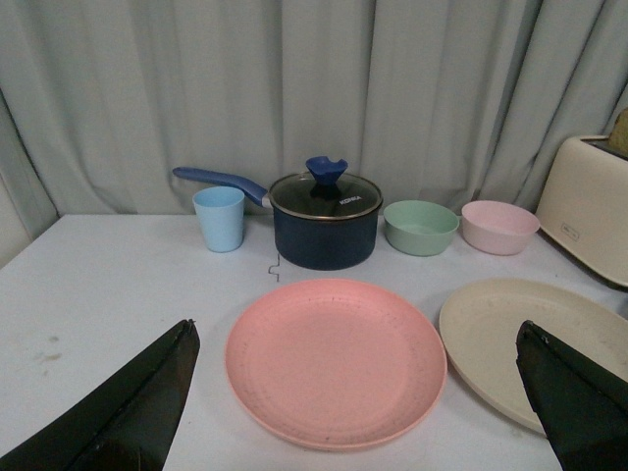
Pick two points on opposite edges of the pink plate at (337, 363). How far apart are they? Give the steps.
Physical span ≈ 22.0 cm
Edge pixels: (226, 364), (445, 364)
Span in the image = 445 - 226 = 219 px
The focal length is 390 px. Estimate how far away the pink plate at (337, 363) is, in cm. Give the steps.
Distance = focal length × physical span / span in the image = 390 × 22.0 / 219 = 39.2 cm
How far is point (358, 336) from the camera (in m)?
0.463
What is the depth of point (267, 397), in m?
0.382
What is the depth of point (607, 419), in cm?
7.3
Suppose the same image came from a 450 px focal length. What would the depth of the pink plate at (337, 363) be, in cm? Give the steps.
Distance = focal length × physical span / span in the image = 450 × 22.0 / 219 = 45.2 cm
